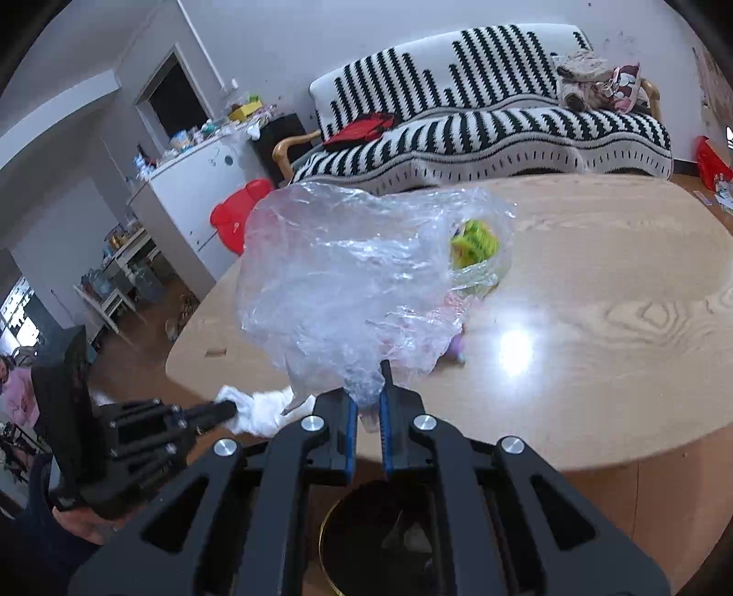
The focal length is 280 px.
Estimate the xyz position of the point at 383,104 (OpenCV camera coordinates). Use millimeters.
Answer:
(81, -1016, 1204)

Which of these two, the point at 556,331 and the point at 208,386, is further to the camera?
the point at 208,386

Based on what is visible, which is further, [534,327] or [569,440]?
[534,327]

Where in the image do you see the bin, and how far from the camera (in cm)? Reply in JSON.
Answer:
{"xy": [376, 537], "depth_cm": 42.8}

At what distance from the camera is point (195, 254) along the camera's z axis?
1199mm

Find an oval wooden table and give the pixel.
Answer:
(619,284)

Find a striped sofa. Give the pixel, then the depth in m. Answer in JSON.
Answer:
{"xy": [481, 119], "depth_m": 0.804}

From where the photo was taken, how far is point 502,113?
0.800 metres

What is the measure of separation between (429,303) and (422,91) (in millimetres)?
1455

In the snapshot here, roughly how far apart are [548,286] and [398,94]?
134.9 cm

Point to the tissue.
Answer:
[261,413]

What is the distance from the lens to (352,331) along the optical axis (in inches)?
4.25

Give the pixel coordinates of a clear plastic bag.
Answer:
[348,284]

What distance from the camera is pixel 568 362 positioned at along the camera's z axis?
211 mm

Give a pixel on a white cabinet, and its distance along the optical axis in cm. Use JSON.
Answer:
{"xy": [183, 184], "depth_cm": 110.0}

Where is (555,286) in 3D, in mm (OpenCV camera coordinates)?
(220, -16, 276)

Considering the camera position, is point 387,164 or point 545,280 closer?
point 545,280

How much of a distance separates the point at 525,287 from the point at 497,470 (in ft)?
0.939

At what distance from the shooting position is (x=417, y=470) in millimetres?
64

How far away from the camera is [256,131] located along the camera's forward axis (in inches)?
51.46

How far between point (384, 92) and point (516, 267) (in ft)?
4.396

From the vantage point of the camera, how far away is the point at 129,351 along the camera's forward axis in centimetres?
194.7

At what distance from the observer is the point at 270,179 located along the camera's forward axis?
1.702 metres
